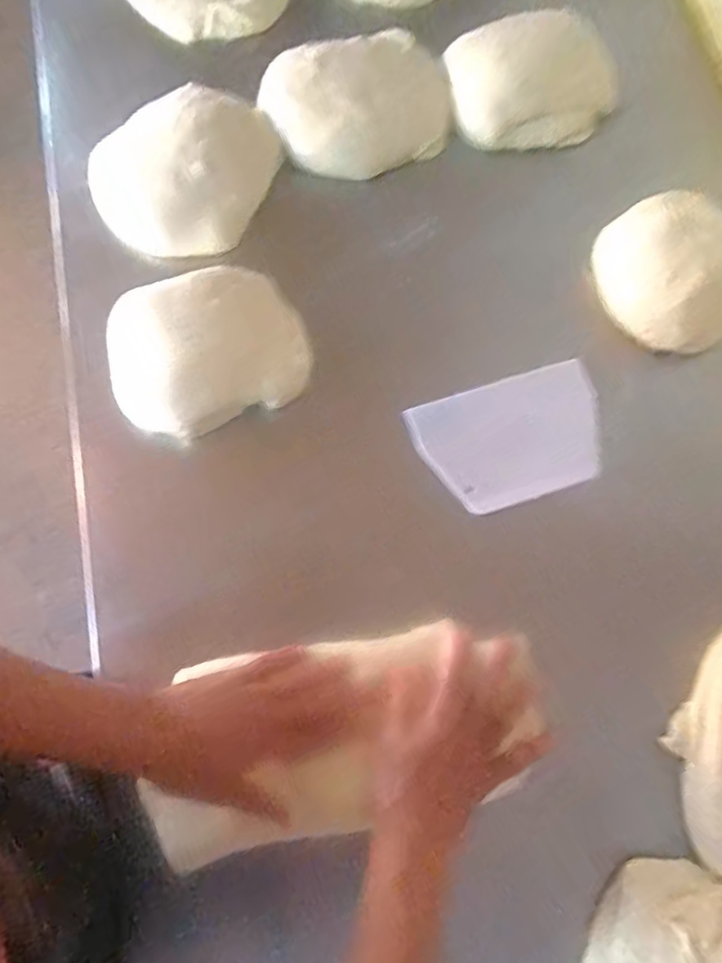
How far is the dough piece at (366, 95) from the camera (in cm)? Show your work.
Edges: (256, 101), (451, 101)
Physical size ≈ 21.6 cm
Size in the image = 451 - 256 = 195 px
Focal length ≈ 580 px
Depth = focal length * physical size / size in the image = 580 * 21.6 / 195 = 64.2 cm
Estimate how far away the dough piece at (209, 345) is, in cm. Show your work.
Edges: (112, 391), (301, 316)
Physical size ≈ 19.7 cm
Size in the image = sqrt((301 - 112)^2 + (391 - 316)^2) = 203 px
Depth = focal length * physical size / size in the image = 580 * 19.7 / 203 = 56.3 cm
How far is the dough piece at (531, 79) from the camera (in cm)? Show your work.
Edges: (448, 79), (619, 79)
Physical size ≈ 19.2 cm
Size in the image = 619 - 448 = 171 px
Depth = focal length * physical size / size in the image = 580 * 19.2 / 171 = 65.1 cm
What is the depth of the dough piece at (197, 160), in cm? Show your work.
Edges: (87, 160), (284, 160)
Physical size ≈ 20.6 cm
Size in the image = 284 - 87 = 197 px
Depth = focal length * physical size / size in the image = 580 * 20.6 / 197 = 60.6 cm
